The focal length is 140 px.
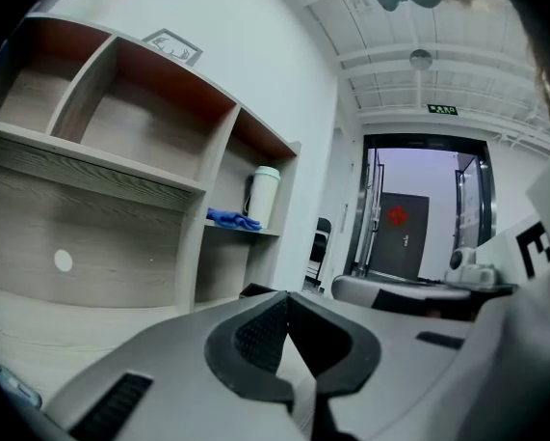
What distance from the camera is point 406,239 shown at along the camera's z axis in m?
2.897

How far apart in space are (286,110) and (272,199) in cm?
45.1

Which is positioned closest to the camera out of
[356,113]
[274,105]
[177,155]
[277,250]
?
[177,155]

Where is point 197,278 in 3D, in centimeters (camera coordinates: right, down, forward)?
(-23.6, 17.5, 40.0)

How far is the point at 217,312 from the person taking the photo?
6.9 cm

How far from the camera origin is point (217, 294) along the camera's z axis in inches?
17.93

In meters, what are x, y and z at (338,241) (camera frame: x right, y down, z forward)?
(0.751, 0.253, 1.613)

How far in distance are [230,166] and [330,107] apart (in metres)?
0.977

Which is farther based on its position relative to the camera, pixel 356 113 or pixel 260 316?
pixel 356 113

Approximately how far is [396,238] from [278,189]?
13.541 ft

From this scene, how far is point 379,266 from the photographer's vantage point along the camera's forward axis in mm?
3227

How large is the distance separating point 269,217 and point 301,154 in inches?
17.07

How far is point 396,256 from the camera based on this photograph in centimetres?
300.8

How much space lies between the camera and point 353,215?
163.8 cm

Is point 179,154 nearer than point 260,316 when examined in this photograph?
No

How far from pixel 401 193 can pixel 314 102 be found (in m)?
3.964

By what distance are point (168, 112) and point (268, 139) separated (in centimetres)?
28.4

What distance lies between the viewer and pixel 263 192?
43.6 cm

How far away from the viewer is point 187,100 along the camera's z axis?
26.7 centimetres

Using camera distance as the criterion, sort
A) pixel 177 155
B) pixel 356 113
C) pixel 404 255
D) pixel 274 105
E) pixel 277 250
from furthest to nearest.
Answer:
pixel 404 255 > pixel 356 113 > pixel 274 105 > pixel 277 250 > pixel 177 155

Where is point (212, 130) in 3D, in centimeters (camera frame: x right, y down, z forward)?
(-16.8, -23.7, 33.6)

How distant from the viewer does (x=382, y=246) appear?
10.748ft

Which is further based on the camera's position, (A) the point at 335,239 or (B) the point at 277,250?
(A) the point at 335,239
